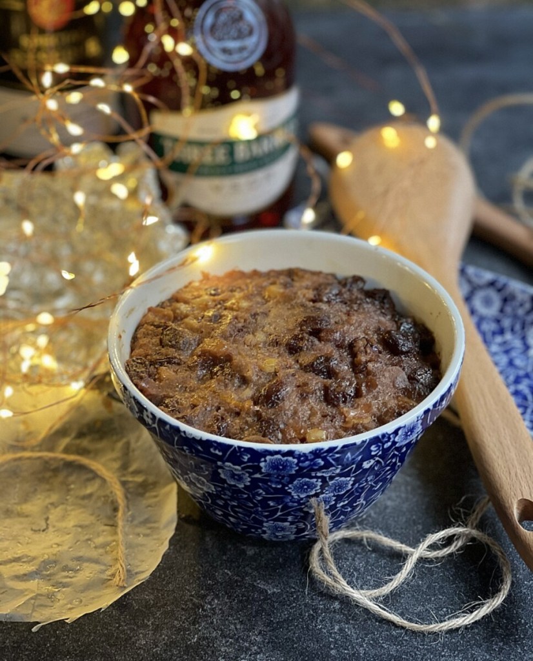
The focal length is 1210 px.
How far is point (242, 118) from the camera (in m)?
0.634
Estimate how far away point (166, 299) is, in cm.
51.5
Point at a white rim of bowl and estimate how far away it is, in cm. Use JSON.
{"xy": [292, 445], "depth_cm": 42.9}
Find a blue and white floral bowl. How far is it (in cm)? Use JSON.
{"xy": [304, 467], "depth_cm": 43.3}
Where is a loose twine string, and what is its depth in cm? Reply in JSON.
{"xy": [413, 555], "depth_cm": 47.5}
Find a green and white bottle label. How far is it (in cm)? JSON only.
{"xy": [230, 154], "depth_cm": 64.4}
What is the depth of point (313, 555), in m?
0.475
